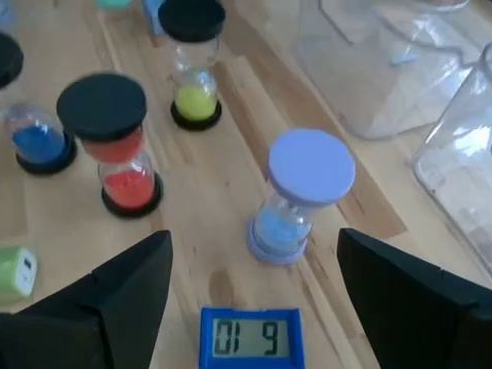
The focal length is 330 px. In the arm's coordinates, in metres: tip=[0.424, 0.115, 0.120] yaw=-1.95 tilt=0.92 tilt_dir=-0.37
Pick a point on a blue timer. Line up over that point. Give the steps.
Blue timer: pixel (252, 335)
Going straight down, the gripper lands at: (247, 313)
Offset right in the image ≈ 0.003 m
Offset up in the image ≈ -0.013 m
Image right, in the arm's axes = (cos(yaw), sin(yaw)) = (cos(-1.95), sin(-1.95)) = (-0.370, -0.929)
Image up, in the arm's axes = (-sin(yaw), cos(yaw)) = (0.929, -0.370)
Move = offset right * image right + offset up * image up = 0.003 * (-0.370, -0.929) + (-0.013) * (0.929, -0.370) = (-0.013, 0.002) m
New position = tip + move = (0.424, 0.115) + (-0.013, 0.002) = (0.411, 0.117) m
Distance to move = sqrt((-0.013)^2 + 0.002^2) = 0.013 m
Lined up before moving (within 0.02 m)? 0.013 < 0.02, so yes
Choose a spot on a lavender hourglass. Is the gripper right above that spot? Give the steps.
Lavender hourglass: pixel (298, 195)
Going straight down, the gripper lands at: (247, 313)
Offset right in the image ≈ 0.022 m
Offset up in the image ≈ 0.038 m
Image right, in the arm's axes = (cos(yaw), sin(yaw)) = (cos(-1.95), sin(-1.95)) = (-0.370, -0.929)
Image up, in the arm's axes = (-sin(yaw), cos(yaw)) = (0.929, -0.370)
Move = offset right * image right + offset up * image up = 0.022 * (-0.370, -0.929) + 0.038 * (0.929, -0.370) = (0.027, -0.034) m
New position = tip + move = (0.424, 0.115) + (0.027, -0.034) = (0.451, 0.081) m
Distance to move = sqrt(0.027^2 + (-0.034)^2) = 0.043 m
Lined up (within 0.02 m)? 0.043 >= 0.02, so no
